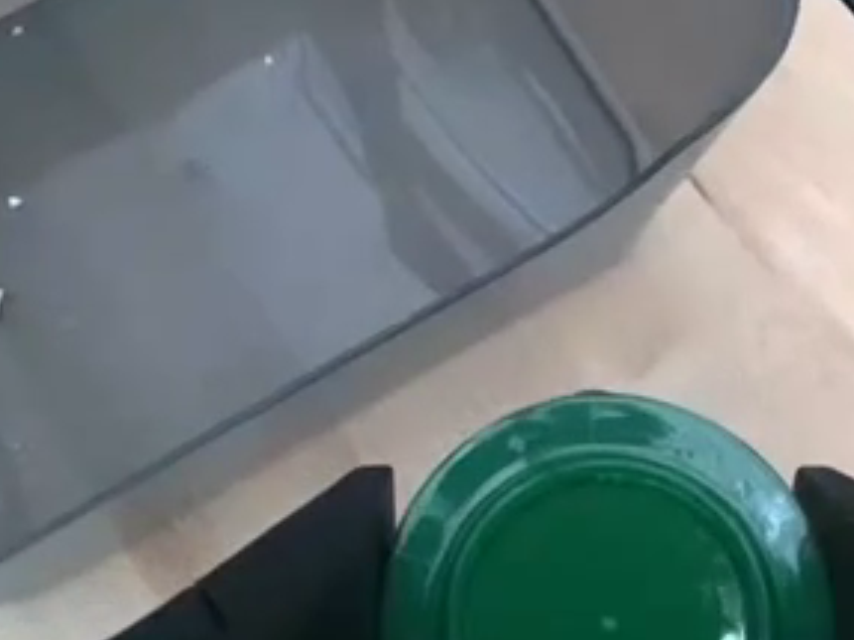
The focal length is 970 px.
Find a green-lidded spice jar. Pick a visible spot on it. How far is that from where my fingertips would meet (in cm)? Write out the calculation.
Where the fingertips would meet: at (600, 513), depth: about 11.0 cm
Green-lidded spice jar: at (605, 599), depth: about 8.9 cm
Ahead = object depth - fingertip depth = 8.9 - 11.0 = -2.1 cm
Right of the fingertips: about -0.1 cm
Down from the fingertips: about 0.4 cm
Distance = sqrt(ahead^2 + right^2 + down^2) = sqrt((-2.1)^2 + (-0.1)^2 + 0.4^2) = 2.1 cm
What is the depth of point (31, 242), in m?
0.207
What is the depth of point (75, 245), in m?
0.207
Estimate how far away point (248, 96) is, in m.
0.214
